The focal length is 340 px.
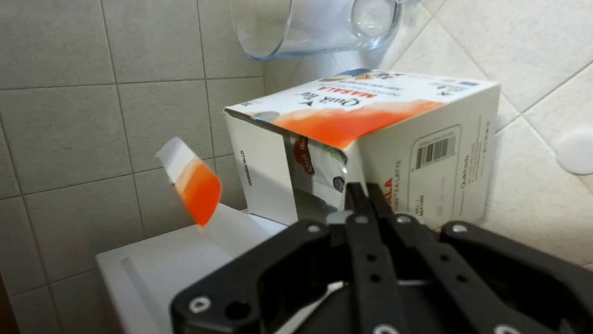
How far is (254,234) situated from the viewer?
35.5cm

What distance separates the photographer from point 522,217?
265mm

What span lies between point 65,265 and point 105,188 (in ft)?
0.35

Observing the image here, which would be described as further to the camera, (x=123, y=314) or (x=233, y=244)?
(x=233, y=244)

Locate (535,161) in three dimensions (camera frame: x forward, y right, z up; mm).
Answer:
(250, 174, 5)

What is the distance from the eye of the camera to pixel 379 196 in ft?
0.49

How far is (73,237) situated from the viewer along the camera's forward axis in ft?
1.38

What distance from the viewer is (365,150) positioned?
0.534 feet

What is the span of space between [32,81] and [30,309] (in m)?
0.27

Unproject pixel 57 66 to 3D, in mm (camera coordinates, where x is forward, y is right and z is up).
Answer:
(370, -263, 111)

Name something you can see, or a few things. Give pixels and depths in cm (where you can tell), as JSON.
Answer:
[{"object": "sachet", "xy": [317, 171]}, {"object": "Quik Tea box", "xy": [377, 139], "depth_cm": 16.6}]

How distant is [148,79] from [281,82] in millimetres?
170

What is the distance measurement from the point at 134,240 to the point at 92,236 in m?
0.05

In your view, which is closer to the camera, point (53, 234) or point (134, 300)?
point (134, 300)

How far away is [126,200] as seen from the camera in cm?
44.2

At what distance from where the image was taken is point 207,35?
17.50 inches

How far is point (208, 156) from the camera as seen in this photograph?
0.48 m

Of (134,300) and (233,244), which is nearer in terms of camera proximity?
(134,300)
